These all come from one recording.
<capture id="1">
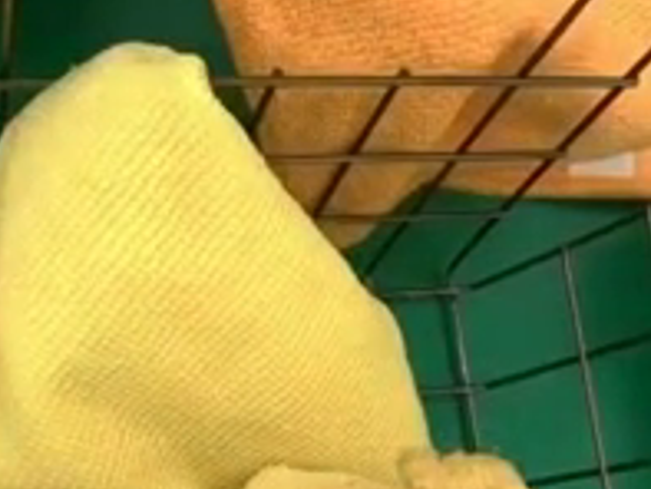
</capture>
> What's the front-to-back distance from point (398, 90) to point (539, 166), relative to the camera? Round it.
4 centimeters
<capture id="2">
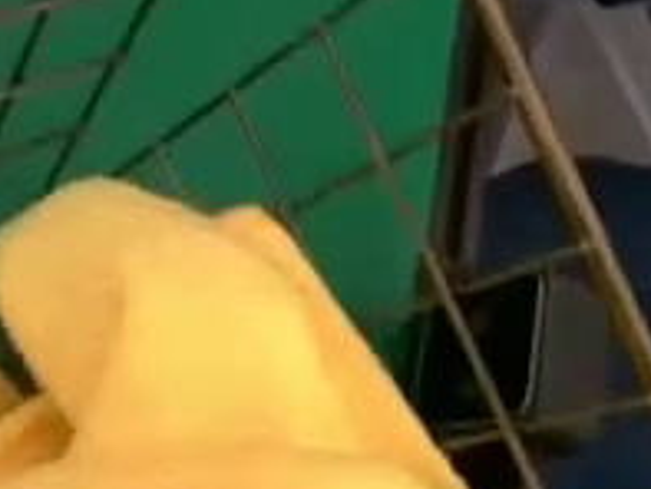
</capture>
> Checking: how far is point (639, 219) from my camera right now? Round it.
56 centimeters
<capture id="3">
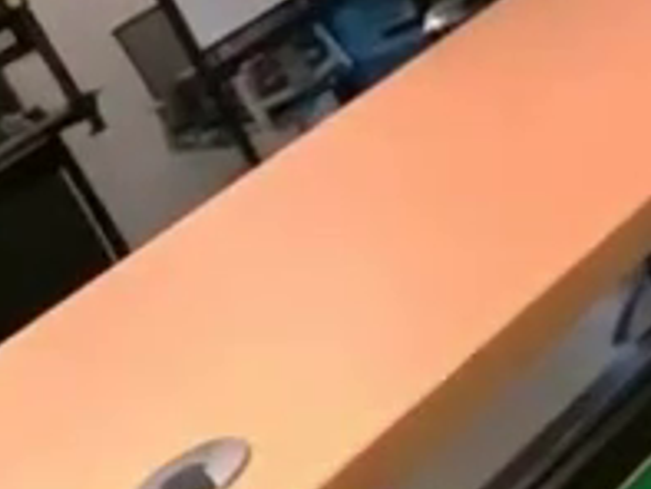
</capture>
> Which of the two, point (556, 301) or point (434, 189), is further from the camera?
point (434, 189)
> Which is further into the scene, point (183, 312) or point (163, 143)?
point (163, 143)
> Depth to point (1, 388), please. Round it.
99 centimeters
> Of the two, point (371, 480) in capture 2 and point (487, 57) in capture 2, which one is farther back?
point (487, 57) in capture 2
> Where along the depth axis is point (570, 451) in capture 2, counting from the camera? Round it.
29 centimeters
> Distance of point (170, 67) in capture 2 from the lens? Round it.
30 centimeters
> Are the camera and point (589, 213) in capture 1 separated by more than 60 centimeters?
no
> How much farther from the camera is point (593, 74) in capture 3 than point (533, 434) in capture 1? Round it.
60 centimeters
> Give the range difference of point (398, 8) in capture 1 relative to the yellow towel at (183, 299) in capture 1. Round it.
5 centimeters
